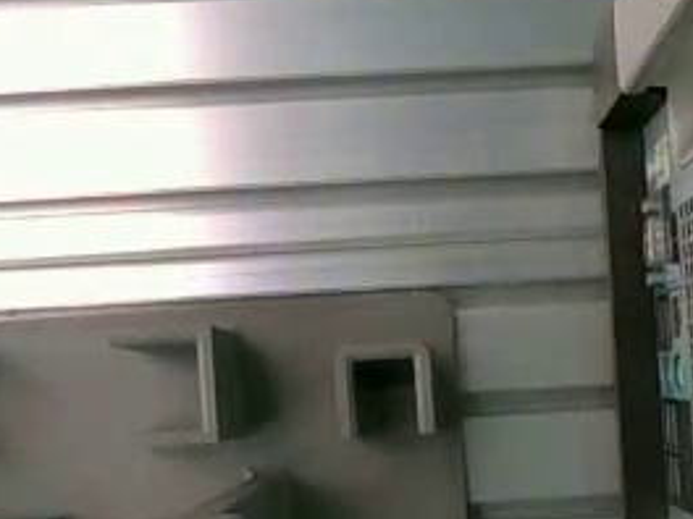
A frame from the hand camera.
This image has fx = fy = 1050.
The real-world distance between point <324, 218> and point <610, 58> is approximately 4.6 in.
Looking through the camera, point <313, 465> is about 14.6 in away.
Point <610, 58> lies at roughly 13.4 in from the camera.
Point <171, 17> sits 15.7 in from the camera.
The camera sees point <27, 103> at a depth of 15.8 in.
